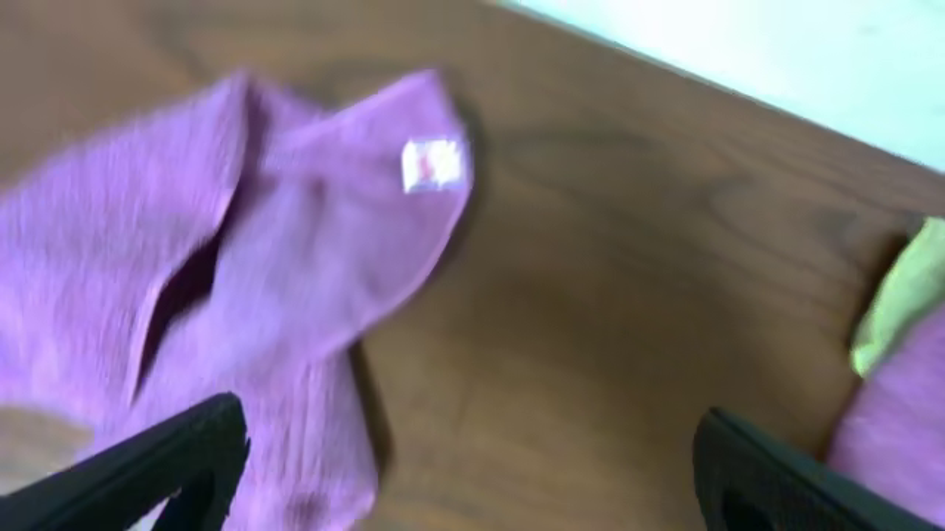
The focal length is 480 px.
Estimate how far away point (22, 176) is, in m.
0.227
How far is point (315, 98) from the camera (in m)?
0.269
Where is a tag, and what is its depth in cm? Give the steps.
Pixel: (433, 162)
Opposite edges: (402, 167), (465, 162)
Apparent span = √((465 − 402)² + (167 − 162)²) = 63 px
True span ≈ 3.6 cm
Distance from the camera = focal length × true span / apparent span = 480 × 3.6 / 63 = 27.4 cm
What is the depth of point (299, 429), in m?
0.219
